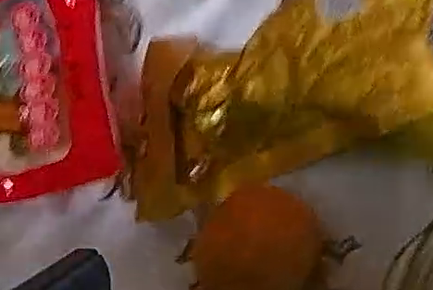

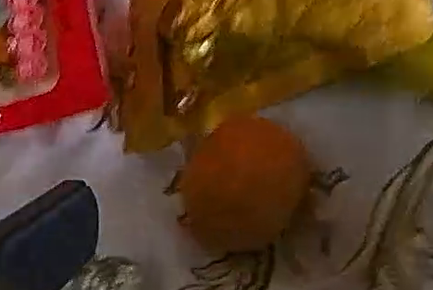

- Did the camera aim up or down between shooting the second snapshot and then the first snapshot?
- Up
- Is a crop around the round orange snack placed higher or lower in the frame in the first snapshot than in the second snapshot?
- Lower
